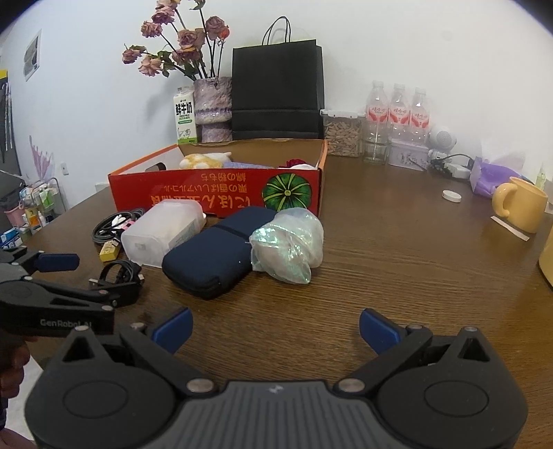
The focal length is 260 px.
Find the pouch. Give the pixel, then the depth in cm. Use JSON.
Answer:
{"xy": [214, 256], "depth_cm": 22.1}

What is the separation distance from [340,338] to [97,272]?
267 millimetres

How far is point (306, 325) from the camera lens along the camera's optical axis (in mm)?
188

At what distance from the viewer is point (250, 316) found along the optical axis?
0.197m

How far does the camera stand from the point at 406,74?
540 mm

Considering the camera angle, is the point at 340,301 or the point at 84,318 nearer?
the point at 84,318

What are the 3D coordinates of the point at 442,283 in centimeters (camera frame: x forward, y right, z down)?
(21.5, 16.3, 3.4)

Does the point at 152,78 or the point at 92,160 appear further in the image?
the point at 92,160

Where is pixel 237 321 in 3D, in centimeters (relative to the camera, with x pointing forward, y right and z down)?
(19.3, -3.1, 5.6)

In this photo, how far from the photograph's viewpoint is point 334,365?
156 millimetres

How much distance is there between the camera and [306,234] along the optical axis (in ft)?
0.655

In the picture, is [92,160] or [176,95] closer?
[176,95]

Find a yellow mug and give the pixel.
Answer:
[522,204]

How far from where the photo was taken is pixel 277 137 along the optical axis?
0.665 metres

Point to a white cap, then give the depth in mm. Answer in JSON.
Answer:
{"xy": [451, 196], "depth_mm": 394}

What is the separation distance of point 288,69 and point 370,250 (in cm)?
55.8

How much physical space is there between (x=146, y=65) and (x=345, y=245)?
0.733 meters

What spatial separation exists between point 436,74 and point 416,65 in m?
0.066

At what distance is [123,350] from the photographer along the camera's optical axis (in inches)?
2.90

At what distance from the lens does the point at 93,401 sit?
40 mm
